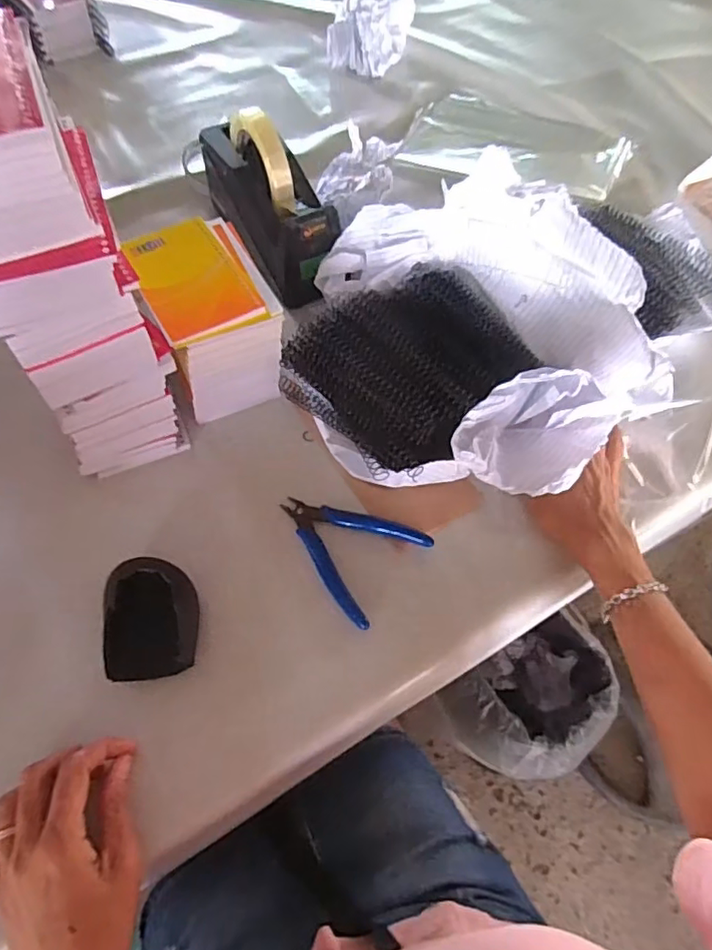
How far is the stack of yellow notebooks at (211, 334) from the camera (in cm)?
52.1
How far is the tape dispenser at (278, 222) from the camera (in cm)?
57.9
